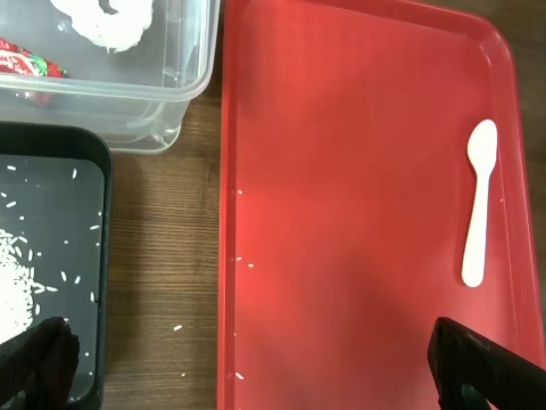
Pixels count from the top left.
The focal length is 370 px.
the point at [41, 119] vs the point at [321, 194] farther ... the point at [321, 194]
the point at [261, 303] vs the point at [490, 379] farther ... the point at [261, 303]
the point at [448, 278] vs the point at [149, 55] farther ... the point at [448, 278]
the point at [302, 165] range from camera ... 312 millimetres
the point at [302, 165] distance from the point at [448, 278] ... 169 millimetres
